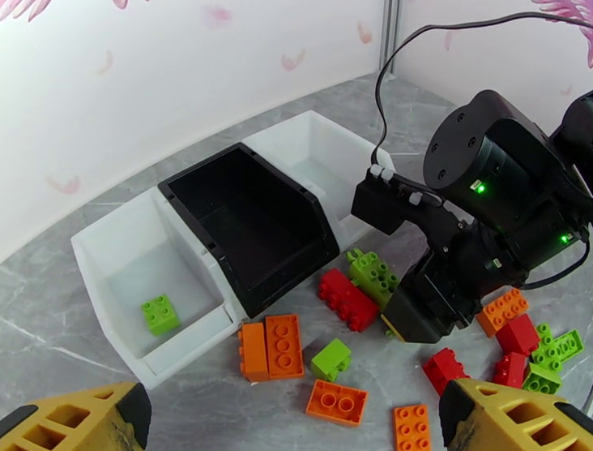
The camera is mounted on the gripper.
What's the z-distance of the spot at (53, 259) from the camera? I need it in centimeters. Approx. 39.4 centimeters.
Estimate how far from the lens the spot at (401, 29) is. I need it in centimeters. Approx. 71.6 centimeters.
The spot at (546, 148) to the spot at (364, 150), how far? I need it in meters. Approx. 0.285 meters.
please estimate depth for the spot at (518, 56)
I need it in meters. Approx. 0.526 meters.
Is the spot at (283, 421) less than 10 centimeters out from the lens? No.
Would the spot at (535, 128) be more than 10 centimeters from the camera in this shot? Yes.
